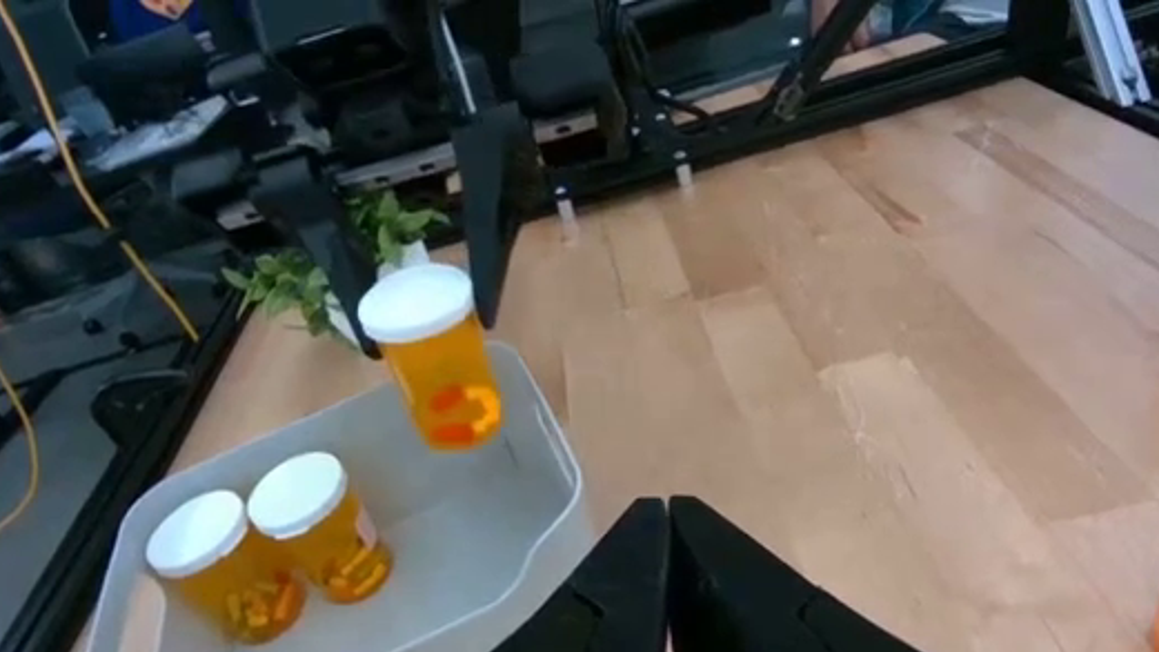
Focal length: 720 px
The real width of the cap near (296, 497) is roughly 5 centimetres.
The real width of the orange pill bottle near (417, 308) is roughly 4 centimetres.
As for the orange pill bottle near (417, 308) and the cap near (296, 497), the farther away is the cap.
